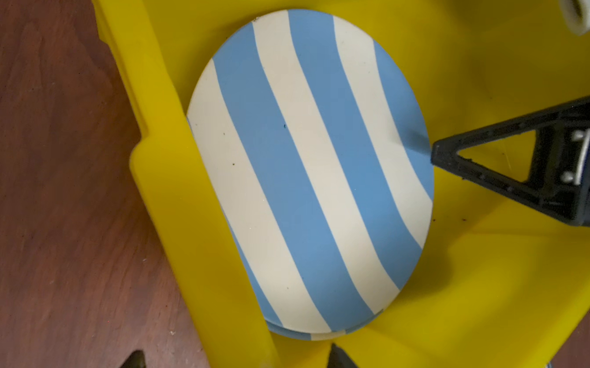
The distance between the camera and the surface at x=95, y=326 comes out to 14.3 centimetres.
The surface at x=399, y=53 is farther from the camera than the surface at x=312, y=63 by 7.3 centimetres.
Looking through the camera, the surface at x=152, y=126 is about 8.1 centimetres away.
